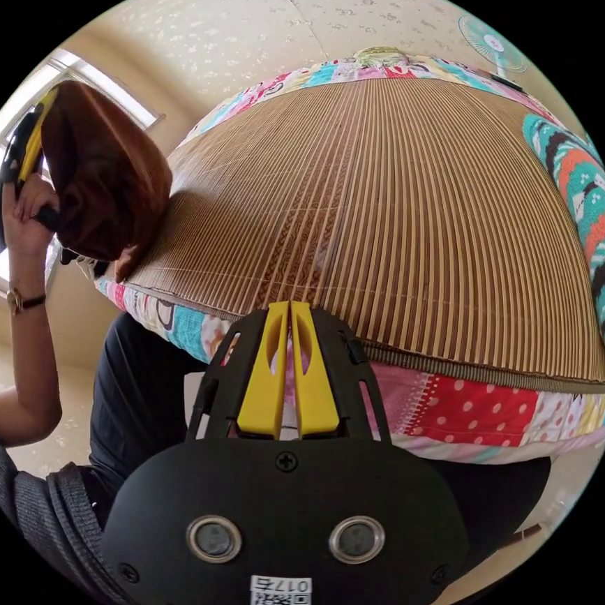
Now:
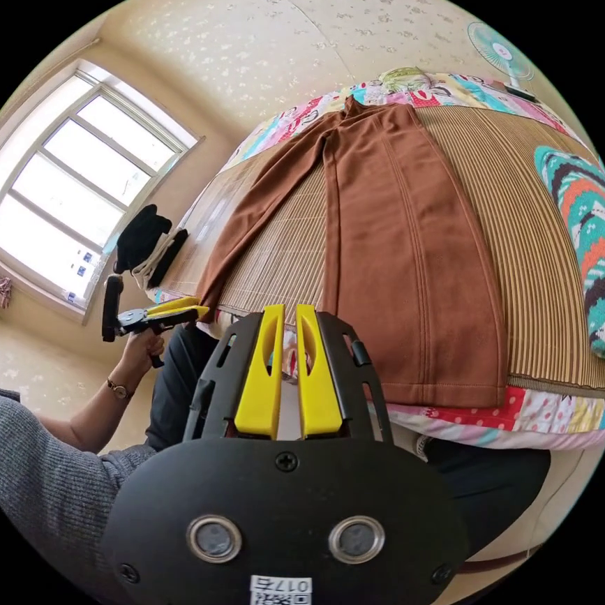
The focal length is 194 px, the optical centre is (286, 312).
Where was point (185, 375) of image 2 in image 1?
[119, 375]
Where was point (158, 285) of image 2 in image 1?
[103, 274]
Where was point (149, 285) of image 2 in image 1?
[96, 274]
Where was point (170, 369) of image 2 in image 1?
[105, 369]
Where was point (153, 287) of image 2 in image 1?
[99, 276]
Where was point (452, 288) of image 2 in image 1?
[439, 254]
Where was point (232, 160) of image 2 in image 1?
[189, 135]
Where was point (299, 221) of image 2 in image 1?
[239, 184]
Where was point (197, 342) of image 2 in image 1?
[132, 335]
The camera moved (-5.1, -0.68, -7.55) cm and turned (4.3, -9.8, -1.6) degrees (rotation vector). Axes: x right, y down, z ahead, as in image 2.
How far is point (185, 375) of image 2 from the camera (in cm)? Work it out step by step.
In image 1: (119, 375)
Lens distortion: too large to triangulate
Depth ≈ 44.0 cm
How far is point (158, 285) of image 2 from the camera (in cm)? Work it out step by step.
In image 1: (103, 274)
Lens distortion: too large to triangulate
Depth ≈ 84.4 cm
